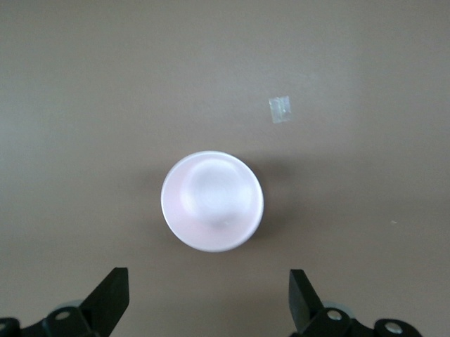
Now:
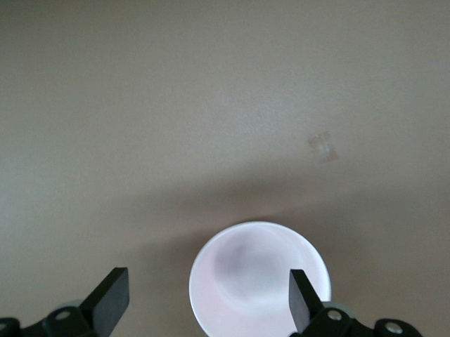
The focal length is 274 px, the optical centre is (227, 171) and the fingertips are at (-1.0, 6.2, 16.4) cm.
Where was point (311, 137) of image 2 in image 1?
[273, 98]
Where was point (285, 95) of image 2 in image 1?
[258, 62]
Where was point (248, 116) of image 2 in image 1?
[227, 74]
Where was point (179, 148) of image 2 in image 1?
[170, 91]
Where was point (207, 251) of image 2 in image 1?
[177, 170]
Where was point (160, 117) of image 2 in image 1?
[159, 64]
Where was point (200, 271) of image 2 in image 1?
[170, 185]
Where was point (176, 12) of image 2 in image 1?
out of view
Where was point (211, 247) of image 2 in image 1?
[180, 167]
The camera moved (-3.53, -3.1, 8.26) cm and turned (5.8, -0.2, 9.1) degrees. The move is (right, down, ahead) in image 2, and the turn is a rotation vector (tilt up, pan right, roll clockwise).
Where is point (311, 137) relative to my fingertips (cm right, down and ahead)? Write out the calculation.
Match in image 1: (273, 98)
Lens distortion: small
With the camera's turn undone = (273, 98) rotated by (-5.8, 0.2, -9.1) degrees = (263, 121)
Parallax in x = 263 - 311 = -48 px
Pixels from centre = 263 - 227 = 36 px
Depth = (focal length * move right - pixels from centre * move ahead) / parallax = (274 * (-3.53) - 36 * 8.26) / (-48) = (-967.22 - 297.36) / (-48) = -1264.58 / (-48) = 26.3 cm
Right of the camera = (x - centre x) * depth / focal length = (311 - 227) * 26.3 / 274 = 8.1 cm
Down from the camera = (y - centre y) * depth / focal length = (137 - 171) * 26.3 / 274 = -3.3 cm
From the fingertips = (right, down, depth) - fingertips = (8.1, -3.3, 26.3) - (-1.0, 6.2, 16.4) = (9.1, -9.5, 9.9) cm
Is that point where the fingertips would close? no
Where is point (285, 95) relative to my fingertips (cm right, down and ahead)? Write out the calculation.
Match in image 1: (258, 62)
Lens distortion: small
With the camera's turn undone = (258, 62) rotated by (-5.8, 0.2, -9.1) degrees = (243, 89)
Parallax in x = 243 - 285 = -42 px
Pixels from centre = 243 - 227 = 16 px
Depth = (focal length * move right - pixels from centre * move ahead) / parallax = (274 * (-3.53) - 16 * 8.26) / (-42) = (-967.22 - 132.16) / (-42) = -1099.38 / (-42) = 26.2 cm
Right of the camera = (x - centre x) * depth / focal length = (285 - 227) * 26.2 / 274 = 5.5 cm
Down from the camera = (y - centre y) * depth / focal length = (95 - 171) * 26.2 / 274 = -7.3 cm
From the fingertips = (right, down, depth) - fingertips = (5.5, -7.3, 26.2) - (-1.0, 6.2, 16.4) = (6.5, -13.5, 9.8) cm
Is that point where the fingertips would close? no
